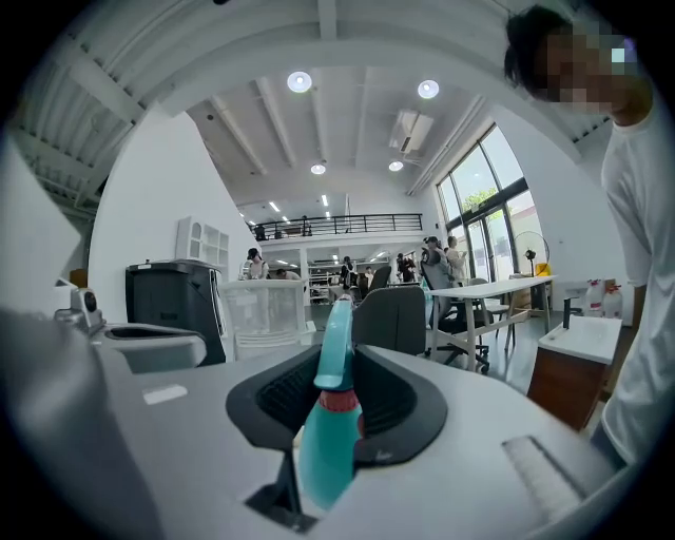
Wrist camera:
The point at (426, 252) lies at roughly 141.3 centimeters from the camera.
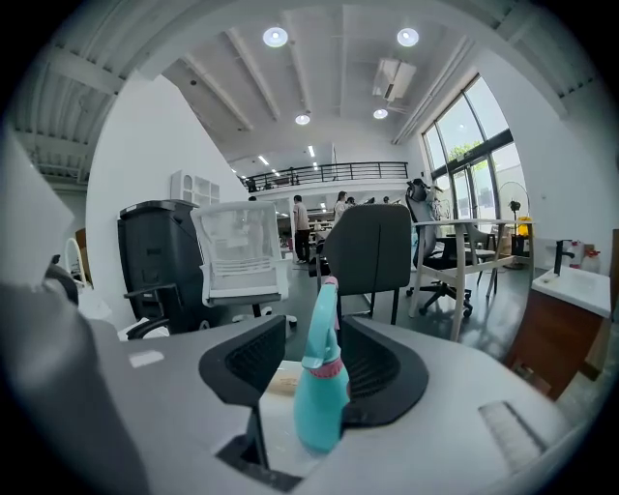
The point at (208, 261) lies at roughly 69.4 centimeters from the camera.
